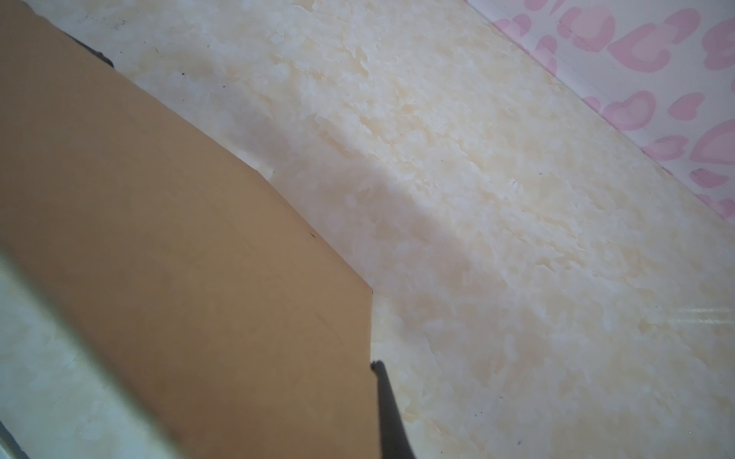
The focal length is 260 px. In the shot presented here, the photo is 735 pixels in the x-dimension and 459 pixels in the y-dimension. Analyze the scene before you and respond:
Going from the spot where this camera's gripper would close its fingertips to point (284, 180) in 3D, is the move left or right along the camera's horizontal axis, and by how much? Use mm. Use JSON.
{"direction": "left", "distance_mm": 89}

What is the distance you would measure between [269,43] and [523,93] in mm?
372

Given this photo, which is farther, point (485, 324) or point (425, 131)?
point (425, 131)

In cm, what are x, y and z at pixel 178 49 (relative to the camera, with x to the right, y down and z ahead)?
(-22.5, -20.5, 31.0)

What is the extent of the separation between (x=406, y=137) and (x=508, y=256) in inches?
7.32

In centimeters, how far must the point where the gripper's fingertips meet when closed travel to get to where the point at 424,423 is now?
19.9

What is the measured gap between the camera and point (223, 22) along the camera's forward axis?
333mm

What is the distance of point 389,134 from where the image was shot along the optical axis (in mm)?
328

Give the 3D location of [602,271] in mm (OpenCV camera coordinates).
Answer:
(300, 48, 326)

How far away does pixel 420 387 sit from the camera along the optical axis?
9.86 inches

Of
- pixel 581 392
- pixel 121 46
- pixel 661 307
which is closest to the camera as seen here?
pixel 581 392

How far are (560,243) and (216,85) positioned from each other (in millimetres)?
461

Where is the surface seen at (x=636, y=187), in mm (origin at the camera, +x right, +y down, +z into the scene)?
(397, -59, 377)

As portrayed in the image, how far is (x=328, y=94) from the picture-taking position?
329mm

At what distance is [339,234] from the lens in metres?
0.280

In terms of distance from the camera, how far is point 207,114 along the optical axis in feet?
0.961

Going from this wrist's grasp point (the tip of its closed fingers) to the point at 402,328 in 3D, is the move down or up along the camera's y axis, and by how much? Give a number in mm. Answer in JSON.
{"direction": "down", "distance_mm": 44}

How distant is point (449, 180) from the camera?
324 mm

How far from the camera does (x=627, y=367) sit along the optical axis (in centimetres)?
29.5

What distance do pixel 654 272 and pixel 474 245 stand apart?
0.258 metres

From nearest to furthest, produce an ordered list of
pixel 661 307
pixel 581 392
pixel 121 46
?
pixel 581 392, pixel 121 46, pixel 661 307

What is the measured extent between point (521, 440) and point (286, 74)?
0.463m

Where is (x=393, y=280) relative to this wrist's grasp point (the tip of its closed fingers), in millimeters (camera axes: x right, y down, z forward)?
(31, 0, 182)

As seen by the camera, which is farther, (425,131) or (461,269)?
(425,131)

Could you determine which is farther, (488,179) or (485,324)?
(488,179)

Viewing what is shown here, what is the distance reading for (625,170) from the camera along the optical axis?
1.257 ft

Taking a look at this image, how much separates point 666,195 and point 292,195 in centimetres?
54.0
